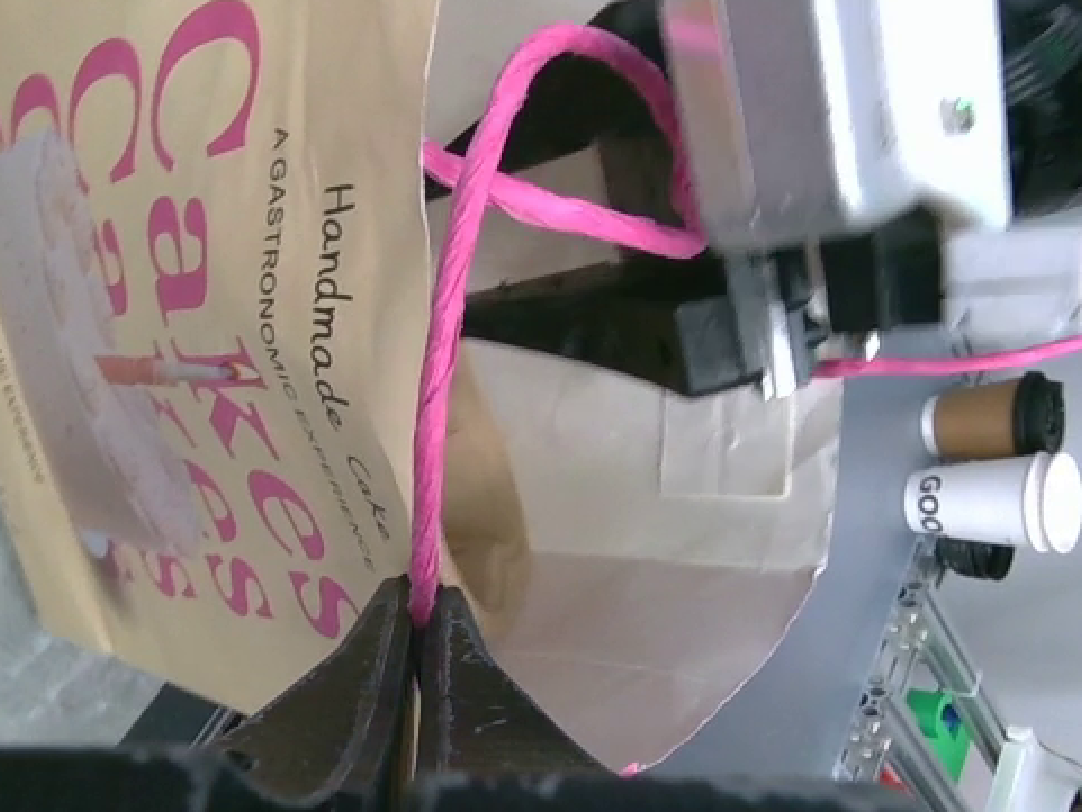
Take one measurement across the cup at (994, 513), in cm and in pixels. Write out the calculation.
Physical size ~ 7.3 cm
Edge pixels: (994, 462), (994, 543)
Size in the image = 543 - 462 = 81 px
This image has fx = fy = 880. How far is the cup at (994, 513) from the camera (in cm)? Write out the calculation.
Distance = focal length * physical size / size in the image = 880 * 7.3 / 81 = 79.3 cm
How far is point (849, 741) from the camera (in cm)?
78.0
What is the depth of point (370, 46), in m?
0.132
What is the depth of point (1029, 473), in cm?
76.2
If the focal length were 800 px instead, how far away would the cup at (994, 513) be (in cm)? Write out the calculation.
Distance = focal length * physical size / size in the image = 800 * 7.3 / 81 = 72.1 cm
